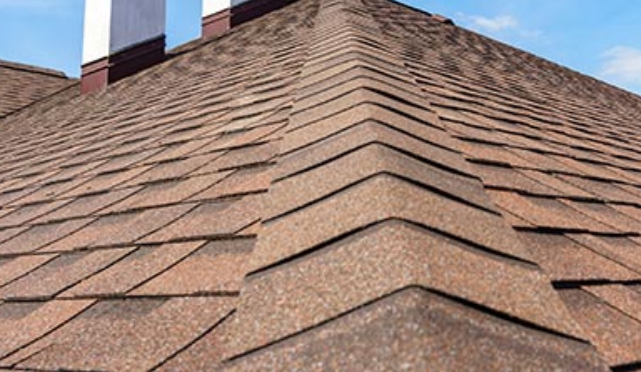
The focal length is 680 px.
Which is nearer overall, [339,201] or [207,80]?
[339,201]

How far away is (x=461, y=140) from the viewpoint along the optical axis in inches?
95.0

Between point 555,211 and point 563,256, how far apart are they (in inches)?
16.5

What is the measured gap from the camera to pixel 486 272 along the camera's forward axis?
125cm

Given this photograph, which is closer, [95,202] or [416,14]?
[95,202]

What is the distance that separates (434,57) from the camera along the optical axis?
15.6 feet

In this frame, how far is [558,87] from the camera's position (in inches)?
250

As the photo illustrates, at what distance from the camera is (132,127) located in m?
4.65

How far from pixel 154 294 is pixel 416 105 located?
1330mm

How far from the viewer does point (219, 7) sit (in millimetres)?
8123

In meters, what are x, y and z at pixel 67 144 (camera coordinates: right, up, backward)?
(-1.81, 0.31, -5.25)

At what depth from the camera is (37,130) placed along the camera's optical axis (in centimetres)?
692

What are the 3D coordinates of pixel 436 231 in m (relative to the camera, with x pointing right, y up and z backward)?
(0.23, -0.09, -1.35)

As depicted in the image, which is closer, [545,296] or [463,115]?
[545,296]

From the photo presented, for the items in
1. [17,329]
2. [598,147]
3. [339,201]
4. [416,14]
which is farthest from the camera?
[416,14]

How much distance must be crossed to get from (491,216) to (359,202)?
38cm

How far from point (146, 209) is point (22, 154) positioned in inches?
144

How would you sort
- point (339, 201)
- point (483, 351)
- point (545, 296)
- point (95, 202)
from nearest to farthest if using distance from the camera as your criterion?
1. point (483, 351)
2. point (545, 296)
3. point (339, 201)
4. point (95, 202)

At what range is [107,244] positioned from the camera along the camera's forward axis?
7.54ft

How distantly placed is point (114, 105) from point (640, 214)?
4952 millimetres

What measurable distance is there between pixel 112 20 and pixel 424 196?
7.33 m

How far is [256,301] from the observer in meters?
1.32

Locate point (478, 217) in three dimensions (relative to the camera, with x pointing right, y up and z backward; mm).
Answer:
(370, -75, -1574)
